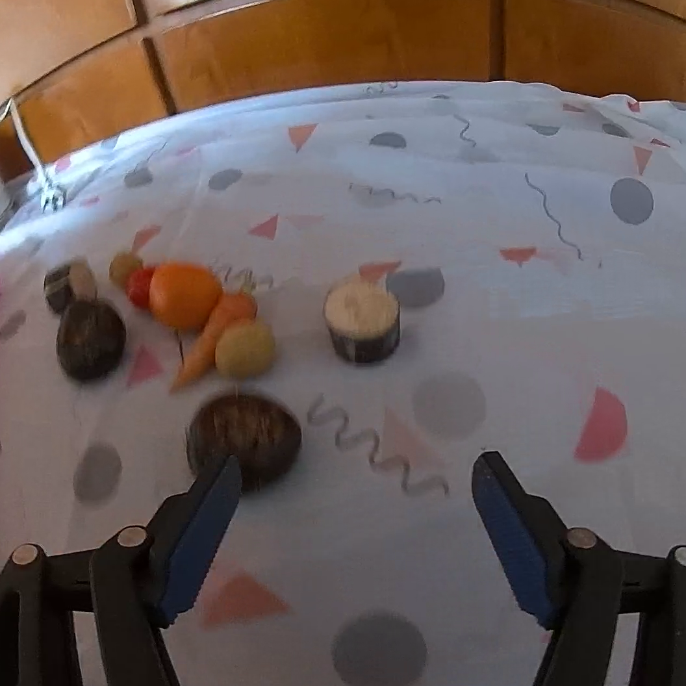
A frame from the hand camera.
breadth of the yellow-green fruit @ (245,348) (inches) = 1
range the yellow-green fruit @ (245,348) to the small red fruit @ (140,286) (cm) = 9
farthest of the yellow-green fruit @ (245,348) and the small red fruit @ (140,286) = small red fruit
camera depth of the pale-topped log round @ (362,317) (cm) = 17
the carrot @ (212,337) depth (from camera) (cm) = 19
